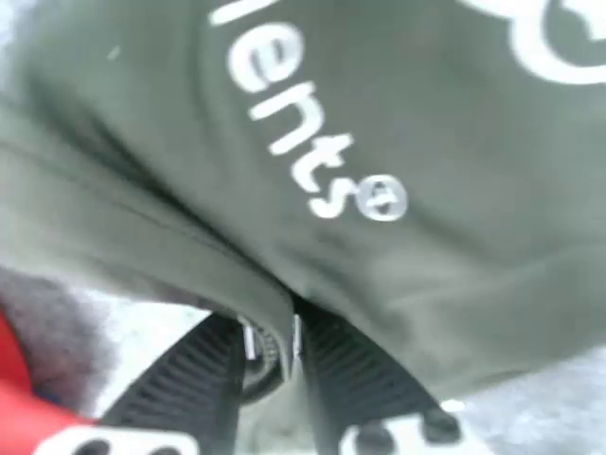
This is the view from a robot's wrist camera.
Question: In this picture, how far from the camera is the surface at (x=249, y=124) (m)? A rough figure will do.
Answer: 0.10 meters

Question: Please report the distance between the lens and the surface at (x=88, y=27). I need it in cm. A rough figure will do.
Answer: 8 centimeters

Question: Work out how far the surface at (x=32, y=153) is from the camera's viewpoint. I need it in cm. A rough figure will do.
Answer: 9 centimeters

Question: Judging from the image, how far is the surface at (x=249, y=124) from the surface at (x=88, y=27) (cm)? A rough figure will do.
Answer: 4 centimeters

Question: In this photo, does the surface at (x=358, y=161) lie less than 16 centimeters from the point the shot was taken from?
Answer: Yes

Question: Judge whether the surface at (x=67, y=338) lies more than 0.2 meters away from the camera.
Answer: No

